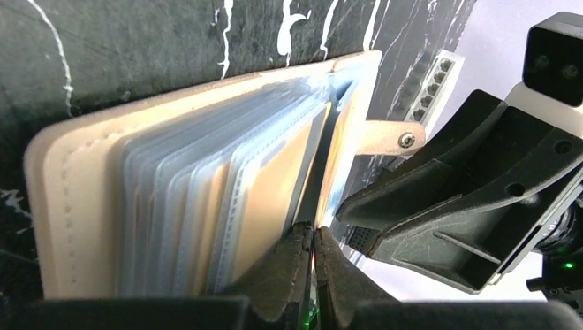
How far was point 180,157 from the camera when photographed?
0.223 ft

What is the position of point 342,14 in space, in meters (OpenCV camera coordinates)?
(0.017, -0.050, 0.129)

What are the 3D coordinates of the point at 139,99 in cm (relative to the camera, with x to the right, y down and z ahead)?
(-2.7, -1.1, 6.9)

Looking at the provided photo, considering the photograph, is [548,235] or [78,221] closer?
[78,221]

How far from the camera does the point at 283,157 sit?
10.1cm

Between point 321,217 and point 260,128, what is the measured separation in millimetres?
76

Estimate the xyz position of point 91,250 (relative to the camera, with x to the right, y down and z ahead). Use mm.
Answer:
(-34, 15, 67)

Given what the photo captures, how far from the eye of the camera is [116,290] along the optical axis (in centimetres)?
7.4

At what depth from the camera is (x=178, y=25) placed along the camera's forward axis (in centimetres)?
7.0

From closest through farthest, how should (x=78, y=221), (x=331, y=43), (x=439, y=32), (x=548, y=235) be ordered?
(x=78, y=221)
(x=331, y=43)
(x=548, y=235)
(x=439, y=32)

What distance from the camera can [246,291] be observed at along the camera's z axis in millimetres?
80

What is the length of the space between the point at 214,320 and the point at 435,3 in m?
0.267

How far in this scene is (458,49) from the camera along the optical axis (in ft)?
1.612

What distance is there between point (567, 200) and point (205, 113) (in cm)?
20.6

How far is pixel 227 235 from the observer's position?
3.26 inches

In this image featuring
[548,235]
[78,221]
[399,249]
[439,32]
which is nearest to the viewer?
[78,221]

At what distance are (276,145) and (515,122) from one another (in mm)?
188

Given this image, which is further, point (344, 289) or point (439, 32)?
point (439, 32)

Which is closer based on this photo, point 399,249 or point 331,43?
point 331,43

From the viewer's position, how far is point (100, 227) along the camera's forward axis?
0.219ft

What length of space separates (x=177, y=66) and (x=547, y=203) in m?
0.196

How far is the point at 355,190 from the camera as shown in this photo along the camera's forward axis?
298mm

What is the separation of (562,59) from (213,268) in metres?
0.224
